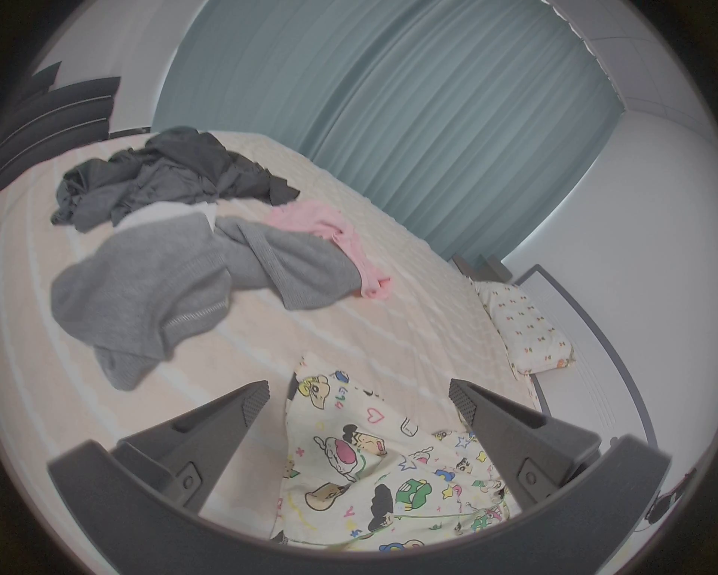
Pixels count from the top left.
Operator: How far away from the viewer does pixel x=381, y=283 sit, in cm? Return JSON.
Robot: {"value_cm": 42.6}
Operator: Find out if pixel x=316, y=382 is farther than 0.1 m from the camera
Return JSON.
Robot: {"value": true}
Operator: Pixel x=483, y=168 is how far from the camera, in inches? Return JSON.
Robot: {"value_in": 40.5}
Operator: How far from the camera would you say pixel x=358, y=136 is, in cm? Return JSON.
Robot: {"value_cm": 100.9}
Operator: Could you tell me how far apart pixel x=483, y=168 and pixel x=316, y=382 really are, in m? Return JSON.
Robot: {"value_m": 1.511}
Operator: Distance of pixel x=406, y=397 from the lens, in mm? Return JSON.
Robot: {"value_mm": 267}
